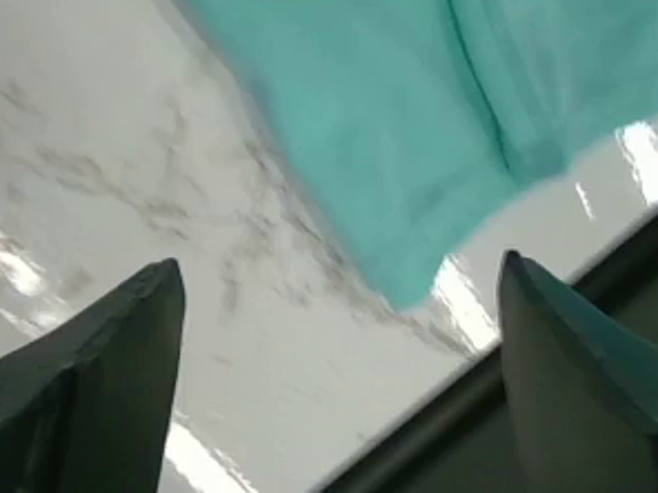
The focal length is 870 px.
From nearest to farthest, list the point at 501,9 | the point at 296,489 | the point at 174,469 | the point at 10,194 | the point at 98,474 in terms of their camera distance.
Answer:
the point at 98,474 → the point at 10,194 → the point at 501,9 → the point at 174,469 → the point at 296,489

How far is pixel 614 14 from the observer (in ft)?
1.009

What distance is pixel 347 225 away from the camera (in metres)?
0.298

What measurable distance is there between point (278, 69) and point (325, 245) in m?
0.068

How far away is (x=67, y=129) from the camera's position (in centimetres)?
25.8

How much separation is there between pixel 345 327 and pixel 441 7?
123 mm

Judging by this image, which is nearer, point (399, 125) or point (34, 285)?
point (34, 285)

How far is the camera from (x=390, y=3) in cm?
28.4

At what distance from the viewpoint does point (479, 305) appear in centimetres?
35.7

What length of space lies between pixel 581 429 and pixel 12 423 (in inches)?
2.35

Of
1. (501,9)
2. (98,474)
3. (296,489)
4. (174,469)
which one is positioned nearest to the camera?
(98,474)

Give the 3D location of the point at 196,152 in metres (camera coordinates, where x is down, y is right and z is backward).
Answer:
(-0.030, -0.042, -0.278)

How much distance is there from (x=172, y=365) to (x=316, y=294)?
0.586 feet

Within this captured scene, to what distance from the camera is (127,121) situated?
265 mm

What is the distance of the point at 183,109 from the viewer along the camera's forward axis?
0.886 feet

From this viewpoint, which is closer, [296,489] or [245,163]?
[245,163]

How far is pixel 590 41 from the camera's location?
1.015 ft

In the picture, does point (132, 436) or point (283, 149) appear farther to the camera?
point (283, 149)

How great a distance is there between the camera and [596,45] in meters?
0.310

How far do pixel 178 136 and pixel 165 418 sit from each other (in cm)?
15.1

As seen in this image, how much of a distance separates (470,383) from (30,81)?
21.9 cm

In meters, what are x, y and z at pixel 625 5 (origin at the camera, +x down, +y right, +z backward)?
(-0.087, 0.107, -0.307)

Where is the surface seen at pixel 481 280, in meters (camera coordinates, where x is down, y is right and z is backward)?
(0.013, 0.061, -0.352)
